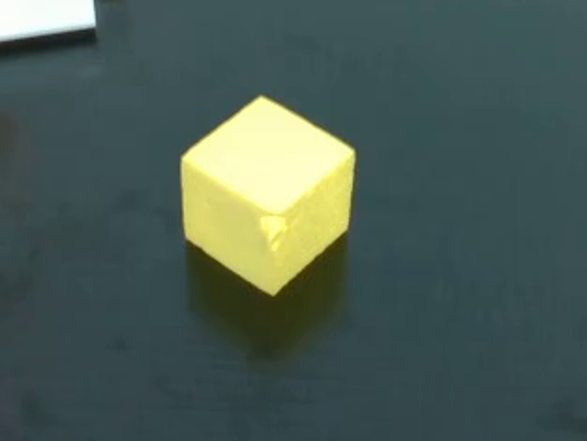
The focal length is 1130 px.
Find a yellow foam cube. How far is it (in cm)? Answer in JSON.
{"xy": [269, 194], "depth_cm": 31.9}
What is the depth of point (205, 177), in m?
0.324
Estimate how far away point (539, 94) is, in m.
0.418
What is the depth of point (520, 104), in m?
0.414
